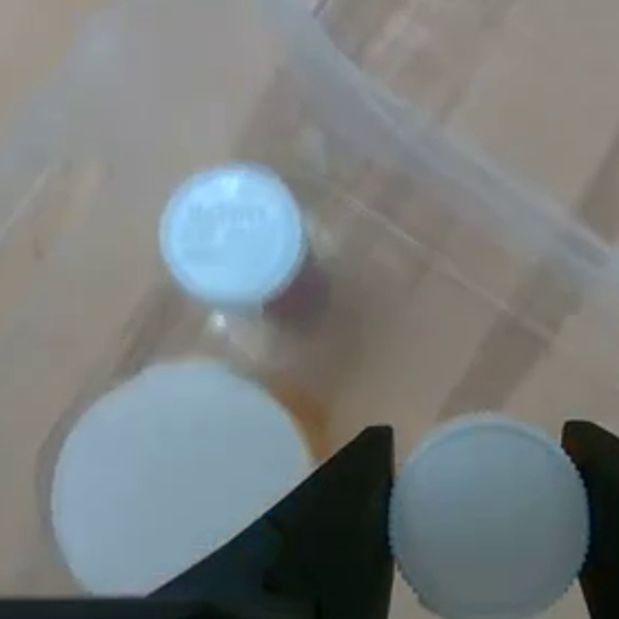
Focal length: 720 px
> What width must the gripper clear to close on the smaller white-capped bottle at pixel (231,234), in centimeters?
2.7 cm
> Can you tell me which is farther away, the small medicine bottle at pixel (489,524) or the smaller white-capped bottle at pixel (231,234)?
the smaller white-capped bottle
> For this image, determine the depth of the larger white-capped bottle at pixel (180,475). Measure in centimeters.
12.4 cm
